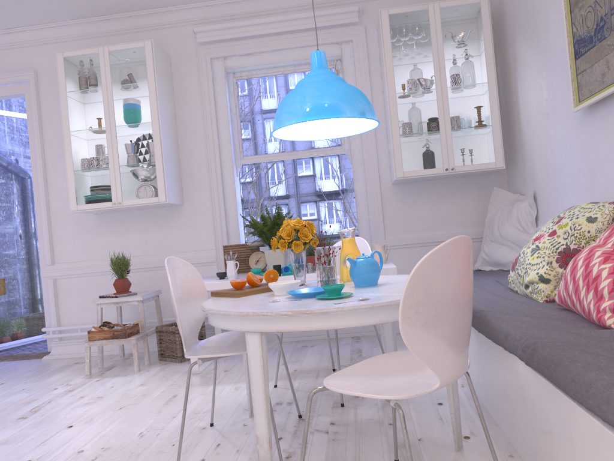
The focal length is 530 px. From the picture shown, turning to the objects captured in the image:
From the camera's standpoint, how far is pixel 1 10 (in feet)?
14.2

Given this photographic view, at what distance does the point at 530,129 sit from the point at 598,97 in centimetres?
120

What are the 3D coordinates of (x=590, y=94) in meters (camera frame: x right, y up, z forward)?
(1.39, 0.67, 2.62)

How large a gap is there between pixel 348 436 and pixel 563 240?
131cm

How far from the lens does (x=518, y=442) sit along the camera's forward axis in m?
1.96

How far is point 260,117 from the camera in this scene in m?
4.71

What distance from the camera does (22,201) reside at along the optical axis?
559cm

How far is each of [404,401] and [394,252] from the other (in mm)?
1908

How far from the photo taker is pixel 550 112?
332 cm

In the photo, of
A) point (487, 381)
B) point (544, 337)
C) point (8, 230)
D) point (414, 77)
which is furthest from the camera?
point (8, 230)

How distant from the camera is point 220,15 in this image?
15.0ft

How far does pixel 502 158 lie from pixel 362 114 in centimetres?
187

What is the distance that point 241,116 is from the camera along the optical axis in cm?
472

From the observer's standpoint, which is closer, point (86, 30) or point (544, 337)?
point (544, 337)

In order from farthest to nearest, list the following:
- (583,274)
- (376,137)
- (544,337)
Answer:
(376,137)
(583,274)
(544,337)

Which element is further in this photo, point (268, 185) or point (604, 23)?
point (268, 185)

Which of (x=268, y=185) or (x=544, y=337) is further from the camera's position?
(x=268, y=185)

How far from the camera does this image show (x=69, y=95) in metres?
4.30

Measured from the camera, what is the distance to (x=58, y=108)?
186 inches

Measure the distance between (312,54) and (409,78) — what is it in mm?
1533

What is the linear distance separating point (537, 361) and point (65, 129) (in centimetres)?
398

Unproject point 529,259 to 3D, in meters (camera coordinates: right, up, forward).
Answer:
(1.05, -0.14, 2.51)

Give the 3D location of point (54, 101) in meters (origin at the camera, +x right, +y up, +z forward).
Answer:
(-2.24, 1.15, 4.73)
